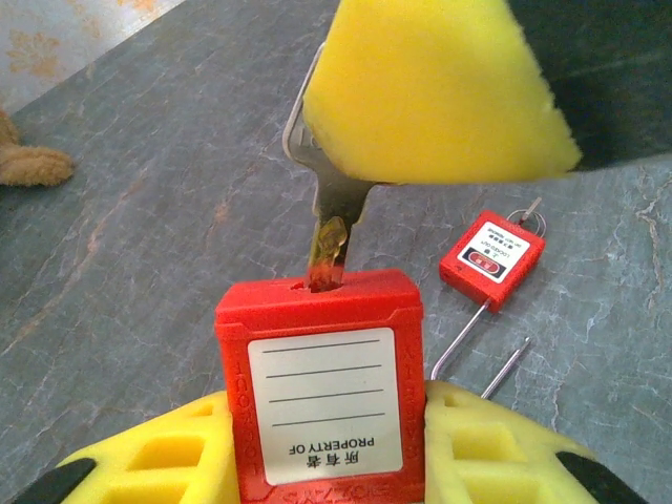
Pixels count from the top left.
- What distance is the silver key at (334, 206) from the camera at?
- about 7.7 centimeters
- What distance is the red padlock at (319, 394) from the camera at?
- about 7.2 centimeters
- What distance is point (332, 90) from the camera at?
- about 5.9 centimeters
